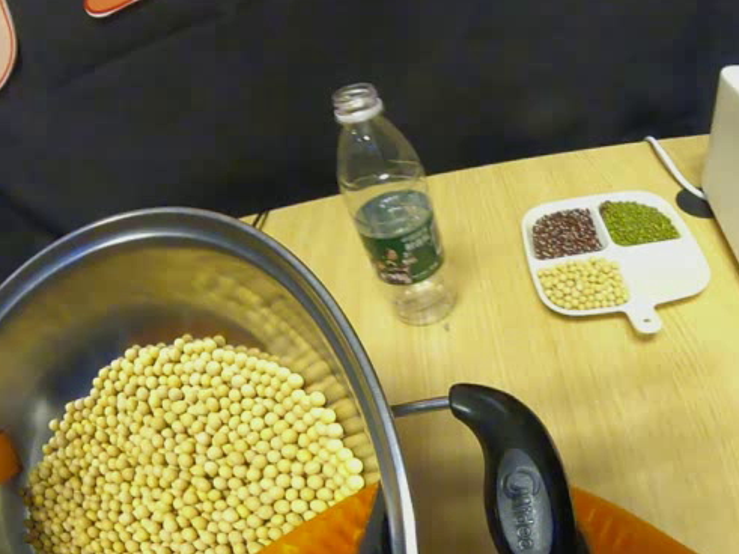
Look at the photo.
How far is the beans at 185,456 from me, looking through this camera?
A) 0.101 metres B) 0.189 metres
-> B
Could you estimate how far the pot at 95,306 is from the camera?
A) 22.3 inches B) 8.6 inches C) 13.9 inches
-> B
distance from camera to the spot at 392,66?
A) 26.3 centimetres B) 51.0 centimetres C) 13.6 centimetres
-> B
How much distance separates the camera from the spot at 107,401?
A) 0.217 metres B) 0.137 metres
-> A
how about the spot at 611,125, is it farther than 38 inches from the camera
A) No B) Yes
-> A
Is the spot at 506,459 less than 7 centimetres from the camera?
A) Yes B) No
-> B
